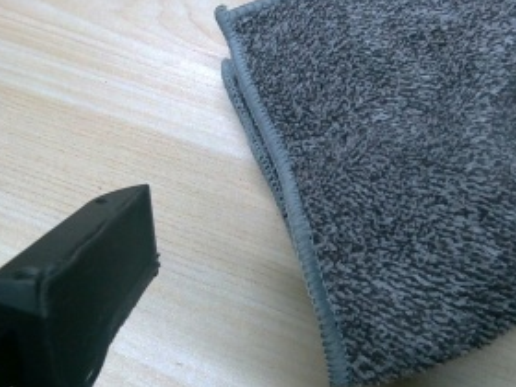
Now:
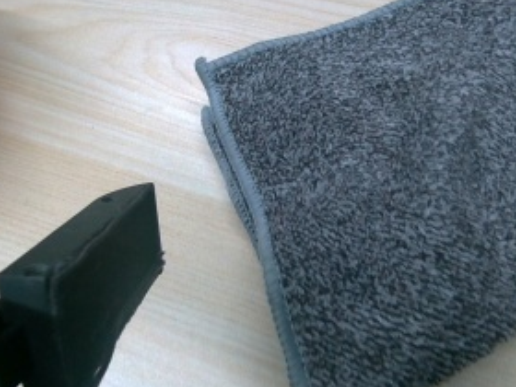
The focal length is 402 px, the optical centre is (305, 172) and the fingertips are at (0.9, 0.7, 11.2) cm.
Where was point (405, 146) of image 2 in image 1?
[442, 99]
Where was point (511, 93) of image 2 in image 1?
out of view
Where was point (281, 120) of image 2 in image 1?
[307, 72]
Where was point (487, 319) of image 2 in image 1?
out of view
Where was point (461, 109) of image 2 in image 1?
[505, 59]
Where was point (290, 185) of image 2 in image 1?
[317, 140]
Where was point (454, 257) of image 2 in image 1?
[498, 214]
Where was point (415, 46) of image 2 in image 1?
out of view
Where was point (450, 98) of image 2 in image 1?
[493, 47]
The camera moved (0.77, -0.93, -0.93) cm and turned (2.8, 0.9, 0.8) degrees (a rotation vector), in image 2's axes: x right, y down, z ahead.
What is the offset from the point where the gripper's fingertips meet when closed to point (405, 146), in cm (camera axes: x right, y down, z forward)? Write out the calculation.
Match in image 1: (442, 99)
Lens distortion: small
With the camera's turn undone = (442, 99) rotated by (-2.8, -0.9, -0.8) degrees = (433, 118)
Parallax in x = 433 - 405 = 28 px
Pixels from centre = 433 - 305 = 128 px
Depth = (focal length * move right - pixels from centre * move ahead) / parallax = (402 * 0.77 - 128 * (-0.93)) / 28 = (309.54 - (-119.04)) / 28 = 428.58 / 28 = 15.3 cm
Right of the camera = (x - centre x) * depth / focal length = (405 - 305) * 15.3 / 402 = 3.8 cm
Down from the camera = (y - centre y) * depth / focal length = (146 - 172) * 15.3 / 402 = -1.0 cm
Offset = (right, down, depth) - fingertips = (3.8, -1.0, 15.3) - (0.9, 0.7, 11.2) = (2.9, -1.7, 4.1) cm
Between the fingers? no
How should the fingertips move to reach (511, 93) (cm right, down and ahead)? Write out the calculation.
Match in image 1: out of view, so can't triangulate
Estimated depth ≈ 15.7 cm
Right of the camera = (x - centre x) * depth / focal length = (511 - 305) * 15.7 / 402 = 8.0 cm
Down from the camera = (y - centre y) * depth / focal length = (93 - 172) * 15.7 / 402 = -3.1 cm
Offset = (right, down, depth) - fingertips = (8.0, -3.1, 15.7) - (0.9, 0.7, 11.2) = (7.1, -3.8, 4.5) cm
Between the fingers? no
